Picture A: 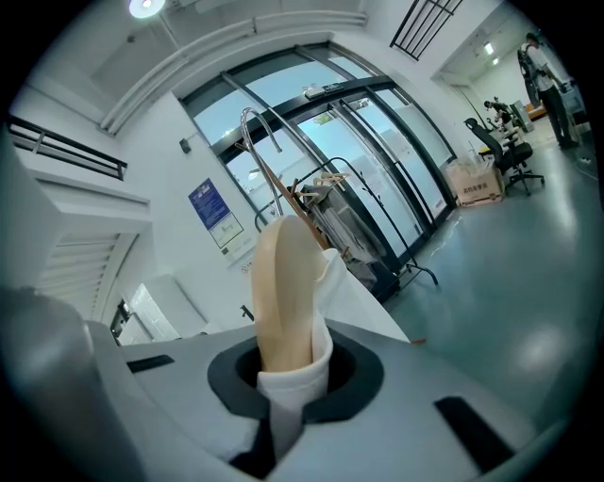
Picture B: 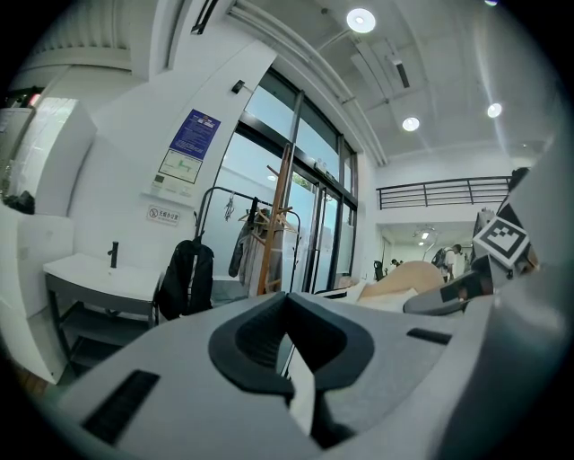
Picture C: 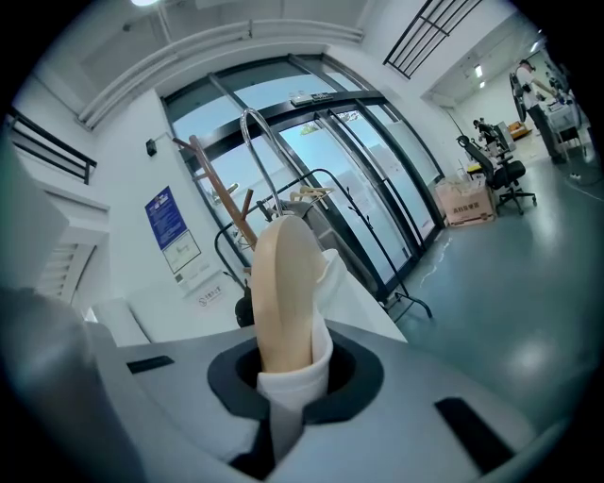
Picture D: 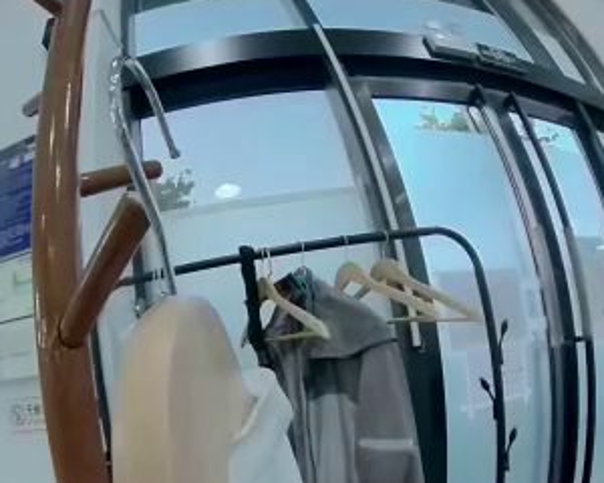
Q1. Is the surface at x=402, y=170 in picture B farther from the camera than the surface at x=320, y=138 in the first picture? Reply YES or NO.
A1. YES

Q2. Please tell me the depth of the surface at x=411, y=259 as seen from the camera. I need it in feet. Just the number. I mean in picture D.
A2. 3.9

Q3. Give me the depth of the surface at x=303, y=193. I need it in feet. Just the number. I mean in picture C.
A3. 3.3

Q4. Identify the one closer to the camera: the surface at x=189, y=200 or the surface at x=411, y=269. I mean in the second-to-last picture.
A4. surface at x=189, y=200

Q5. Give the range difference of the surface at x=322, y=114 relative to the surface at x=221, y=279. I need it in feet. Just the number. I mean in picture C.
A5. 1.9

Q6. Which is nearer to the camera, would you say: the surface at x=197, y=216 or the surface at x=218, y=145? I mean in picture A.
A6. surface at x=197, y=216

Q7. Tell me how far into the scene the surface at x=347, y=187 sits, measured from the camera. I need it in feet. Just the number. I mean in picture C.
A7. 5.0

